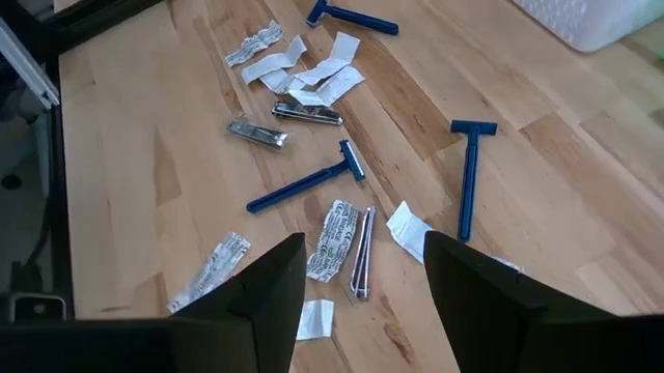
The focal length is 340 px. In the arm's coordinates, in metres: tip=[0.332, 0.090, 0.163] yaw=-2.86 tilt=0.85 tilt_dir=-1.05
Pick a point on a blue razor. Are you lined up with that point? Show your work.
Blue razor: at (349, 164)
Spot straight below the gripper: (412, 307)
Offset right in the image ≈ -0.044 m
Offset up in the image ≈ 0.124 m
Image right, in the arm's axes = (cos(yaw), sin(yaw)) = (cos(-2.86), sin(-2.86)) = (-0.961, -0.278)
Image up, in the arm's axes = (-sin(yaw), cos(yaw)) = (0.278, -0.961)
Move = offset right × image right + offset up × image up = -0.044 × (-0.961, -0.278) + 0.124 × (0.278, -0.961) = (0.077, -0.107) m
Target = tip + move = (0.332, 0.090) + (0.077, -0.107) = (0.409, -0.017) m
Length of the move = √(0.077² + (-0.107)²) = 0.132 m
Lined up (within 0.02 m)? 0.132 ≥ 0.02, so no
